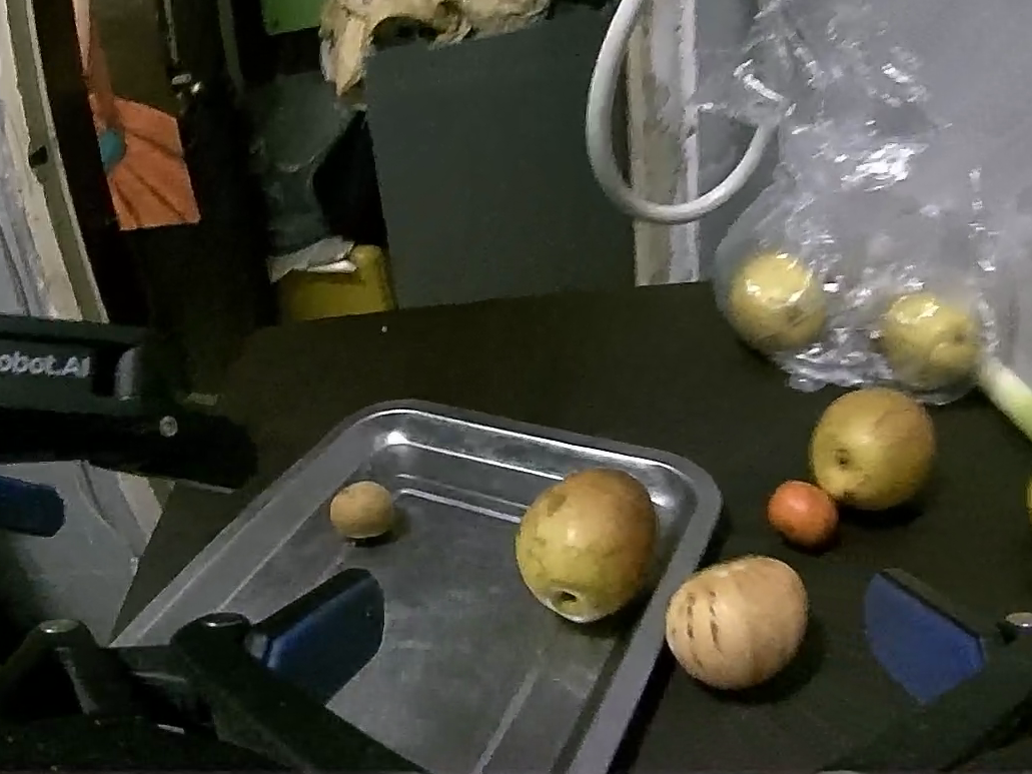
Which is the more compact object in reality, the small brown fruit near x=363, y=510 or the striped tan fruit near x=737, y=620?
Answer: The small brown fruit.
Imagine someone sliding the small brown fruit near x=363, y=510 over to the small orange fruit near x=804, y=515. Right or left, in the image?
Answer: Right.
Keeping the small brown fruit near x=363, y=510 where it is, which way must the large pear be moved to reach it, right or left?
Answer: Left.
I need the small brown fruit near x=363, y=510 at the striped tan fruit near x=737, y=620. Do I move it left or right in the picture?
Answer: Right.
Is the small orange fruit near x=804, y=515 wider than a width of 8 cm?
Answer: No.
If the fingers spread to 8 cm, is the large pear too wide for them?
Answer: No.
